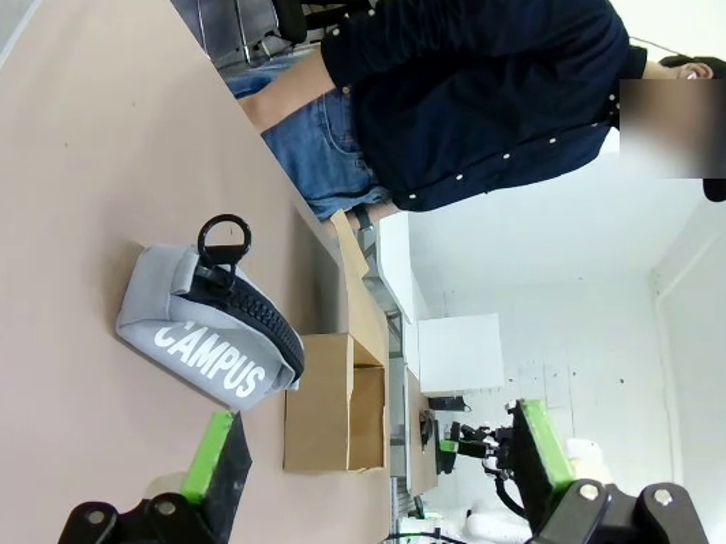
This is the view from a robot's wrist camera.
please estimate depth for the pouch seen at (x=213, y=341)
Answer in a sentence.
As far as I can tell, the pouch seen at (x=213, y=341) is 0.41 meters from the camera.
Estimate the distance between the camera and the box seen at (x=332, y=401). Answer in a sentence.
The distance from the camera to the box seen at (x=332, y=401) comes out to 0.62 meters.
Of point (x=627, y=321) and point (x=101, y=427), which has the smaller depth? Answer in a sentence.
Comparing point (x=627, y=321) and point (x=101, y=427), the smaller distance from the camera belongs to point (x=101, y=427).
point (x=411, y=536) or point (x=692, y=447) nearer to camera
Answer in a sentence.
Of the two, point (x=411, y=536) and point (x=692, y=447), the one nearest the camera is point (x=411, y=536).
